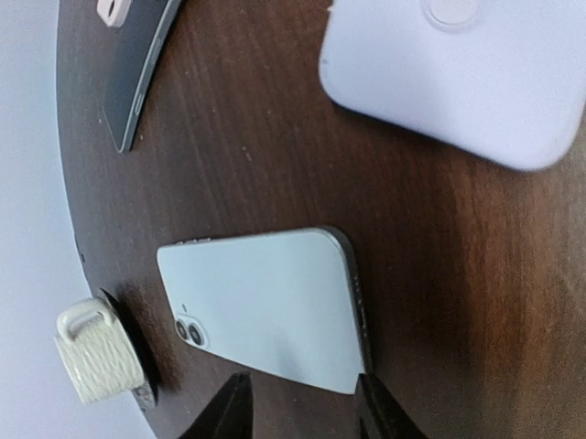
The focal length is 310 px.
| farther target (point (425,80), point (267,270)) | point (267,270) |
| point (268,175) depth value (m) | 0.123 |
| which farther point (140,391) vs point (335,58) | point (140,391) |
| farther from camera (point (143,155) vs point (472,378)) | point (143,155) |
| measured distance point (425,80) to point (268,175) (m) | 0.073 |
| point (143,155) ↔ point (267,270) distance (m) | 0.136 |
